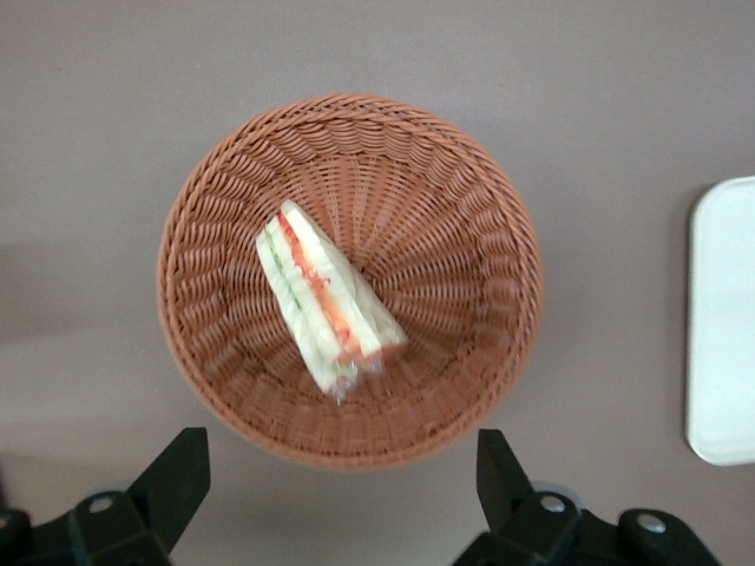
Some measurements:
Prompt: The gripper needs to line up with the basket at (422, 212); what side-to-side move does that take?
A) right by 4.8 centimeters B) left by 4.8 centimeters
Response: A

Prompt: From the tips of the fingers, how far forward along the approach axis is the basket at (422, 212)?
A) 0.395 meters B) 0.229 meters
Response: B

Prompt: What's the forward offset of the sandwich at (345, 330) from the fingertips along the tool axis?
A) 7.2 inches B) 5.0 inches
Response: B

